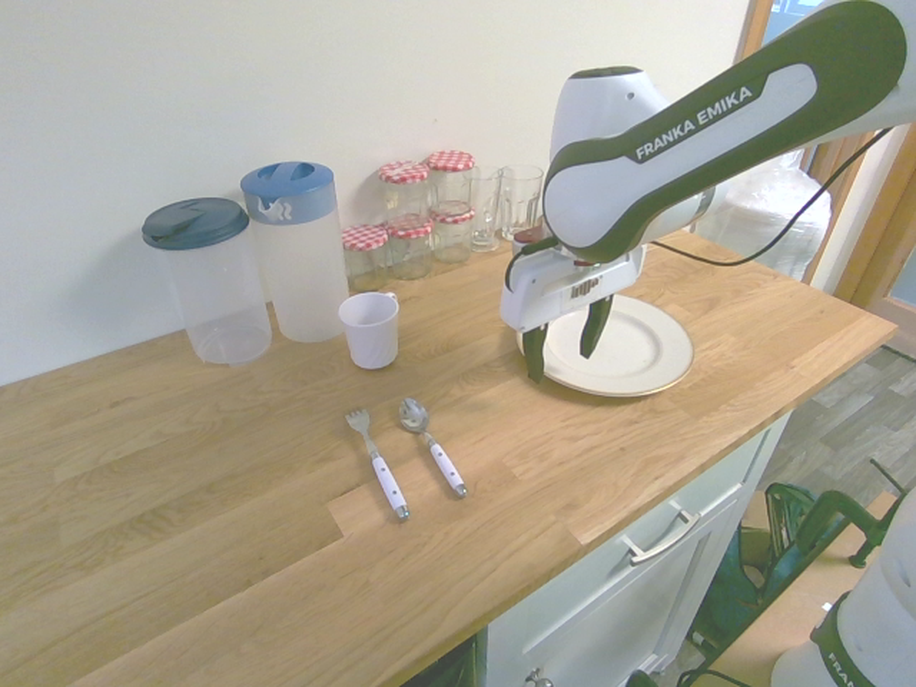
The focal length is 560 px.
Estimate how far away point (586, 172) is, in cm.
42.6
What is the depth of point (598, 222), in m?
0.430
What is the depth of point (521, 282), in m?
0.577
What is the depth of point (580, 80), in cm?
50.3
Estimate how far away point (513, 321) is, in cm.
60.1
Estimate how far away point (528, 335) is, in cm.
65.8
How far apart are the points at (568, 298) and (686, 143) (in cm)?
27.4
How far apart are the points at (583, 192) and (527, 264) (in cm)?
15.9
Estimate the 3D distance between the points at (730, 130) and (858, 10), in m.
0.080
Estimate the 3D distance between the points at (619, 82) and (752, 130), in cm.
18.3
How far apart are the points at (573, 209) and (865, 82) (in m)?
0.192
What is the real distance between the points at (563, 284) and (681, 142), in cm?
25.6
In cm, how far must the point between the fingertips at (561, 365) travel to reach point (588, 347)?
4.4
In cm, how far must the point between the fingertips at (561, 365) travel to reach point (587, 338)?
4.8
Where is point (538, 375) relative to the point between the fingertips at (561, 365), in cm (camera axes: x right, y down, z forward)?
-3.5, 1.1, -3.7
